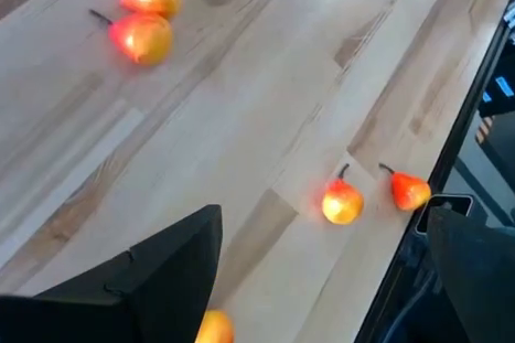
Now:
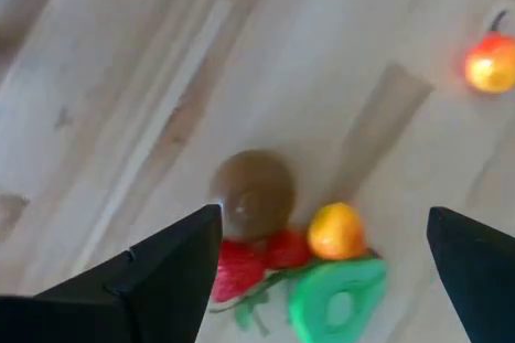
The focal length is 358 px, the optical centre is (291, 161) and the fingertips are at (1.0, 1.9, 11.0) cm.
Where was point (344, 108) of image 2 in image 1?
[230, 220]
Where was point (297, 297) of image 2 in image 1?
out of view
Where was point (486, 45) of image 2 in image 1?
[335, 188]
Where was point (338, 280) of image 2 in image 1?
out of view
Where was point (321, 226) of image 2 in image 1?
[201, 335]
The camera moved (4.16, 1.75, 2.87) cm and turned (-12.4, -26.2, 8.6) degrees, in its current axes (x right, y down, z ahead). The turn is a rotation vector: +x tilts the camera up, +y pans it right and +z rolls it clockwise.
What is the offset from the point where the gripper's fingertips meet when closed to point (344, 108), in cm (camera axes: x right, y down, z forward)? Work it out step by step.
Same point in image 1: (230, 220)
Lens distortion: small
With the camera's turn undone = (230, 220) rotated by (12.4, 26.2, -8.6) degrees = (401, 137)
Disparity in x = 401 - 344 = 57 px
Pixels from centre = 401 - 291 = 110 px
Depth = (focal length * move right - pixels from centre * move ahead) / disparity = (358 * 4.16 - 110 * 2.87) / 57 = (1489.28 - 315.7) / 57 = 1173.58 / 57 = 20.6 cm
Right of the camera = (x - centre x) * depth / focal length = (344 - 291) * 20.6 / 358 = 3.0 cm
Down from the camera = (y - centre y) * depth / focal length = (108 - 161) * 20.6 / 358 = -3.0 cm
Offset = (right, down, depth) - fingertips = (3.0, -3.0, 20.6) - (1.0, 1.9, 11.0) = (2.0, -4.9, 9.6) cm
Would the fingertips close on that exact spot? no
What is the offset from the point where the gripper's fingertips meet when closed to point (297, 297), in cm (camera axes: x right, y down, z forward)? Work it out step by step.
Same point in image 1: out of view, so can't triangulate
Depth by eye ~ 18.4 cm
Right of the camera = (x - centre x) * depth / focal length = (297 - 291) * 18.4 / 358 = 0.3 cm
Down from the camera = (y - centre y) * depth / focal length = (297 - 161) * 18.4 / 358 = 7.0 cm
Offset = (right, down, depth) - fingertips = (0.3, 7.0, 18.4) - (1.0, 1.9, 11.0) = (-0.7, 5.1, 7.4) cm
Would the fingertips close on that exact spot? no
